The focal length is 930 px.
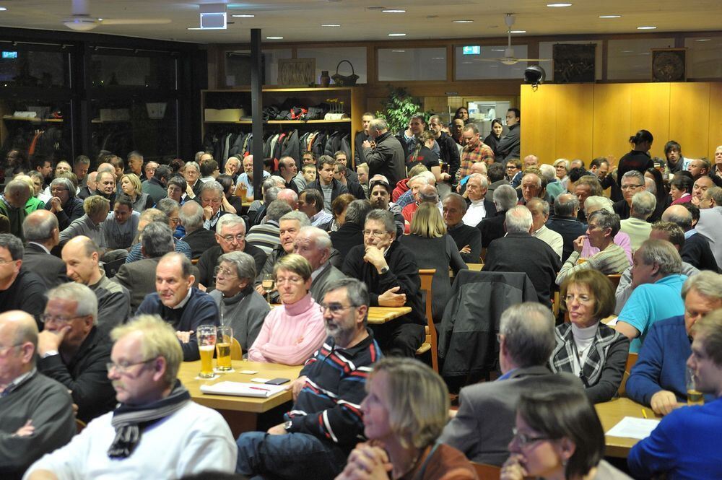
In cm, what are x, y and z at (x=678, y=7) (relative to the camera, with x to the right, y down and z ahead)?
(361, -264, 1057)

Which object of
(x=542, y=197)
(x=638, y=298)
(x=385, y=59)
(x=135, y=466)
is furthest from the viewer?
(x=385, y=59)

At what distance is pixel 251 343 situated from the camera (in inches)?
209

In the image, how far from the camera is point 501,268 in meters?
6.84

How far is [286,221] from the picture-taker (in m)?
6.98

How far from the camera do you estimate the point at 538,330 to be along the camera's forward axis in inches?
134

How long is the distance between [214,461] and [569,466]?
124 centimetres

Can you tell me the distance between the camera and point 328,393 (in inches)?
158

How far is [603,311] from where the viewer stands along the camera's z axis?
430 cm

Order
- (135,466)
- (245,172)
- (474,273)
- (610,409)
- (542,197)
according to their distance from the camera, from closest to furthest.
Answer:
(135,466), (610,409), (474,273), (542,197), (245,172)

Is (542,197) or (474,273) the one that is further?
(542,197)

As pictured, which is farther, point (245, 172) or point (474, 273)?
point (245, 172)

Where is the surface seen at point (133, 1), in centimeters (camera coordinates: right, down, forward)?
(-224, -235, 916)

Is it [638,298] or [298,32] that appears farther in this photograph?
[298,32]

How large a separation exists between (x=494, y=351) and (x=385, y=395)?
3.67 meters

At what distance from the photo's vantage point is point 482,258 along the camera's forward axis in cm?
849

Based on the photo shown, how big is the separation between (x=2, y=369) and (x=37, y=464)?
482mm

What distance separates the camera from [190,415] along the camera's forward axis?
318 centimetres

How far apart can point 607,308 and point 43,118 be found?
11.2 m

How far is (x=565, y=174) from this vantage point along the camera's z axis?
490 inches

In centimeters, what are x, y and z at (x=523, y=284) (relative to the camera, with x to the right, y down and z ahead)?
(109, 30, 628)

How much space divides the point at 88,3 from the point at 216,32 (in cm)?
462

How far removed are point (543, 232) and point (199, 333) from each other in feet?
12.8
